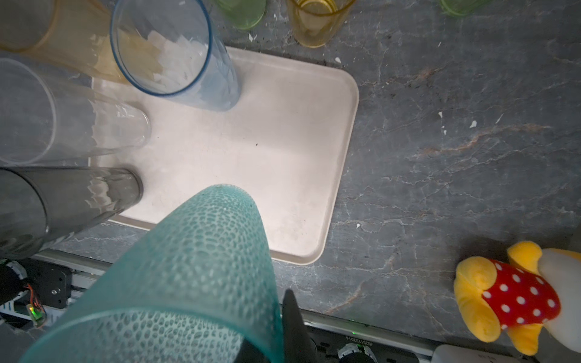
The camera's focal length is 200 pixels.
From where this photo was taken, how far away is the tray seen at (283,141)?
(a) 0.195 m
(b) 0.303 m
(b)
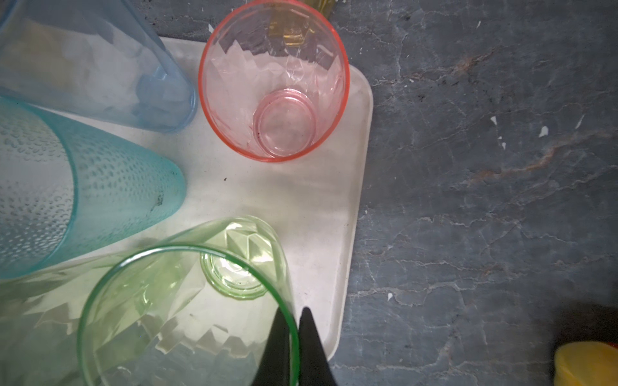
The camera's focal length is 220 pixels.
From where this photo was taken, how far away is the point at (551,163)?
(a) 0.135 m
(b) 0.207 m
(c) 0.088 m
(b)
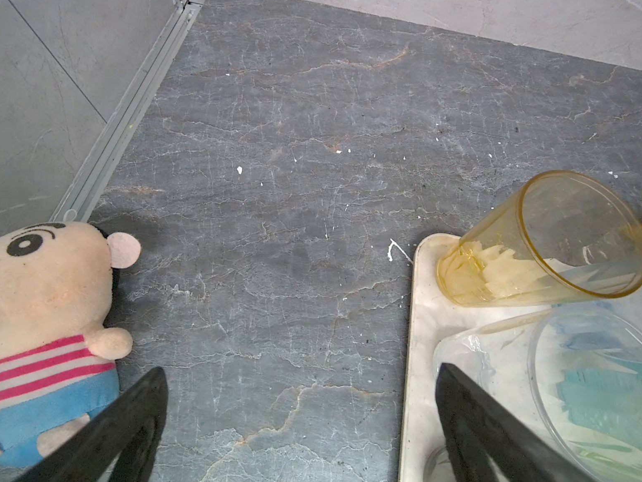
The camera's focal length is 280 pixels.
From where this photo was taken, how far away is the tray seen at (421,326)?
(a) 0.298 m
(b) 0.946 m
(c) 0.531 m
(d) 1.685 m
(a)
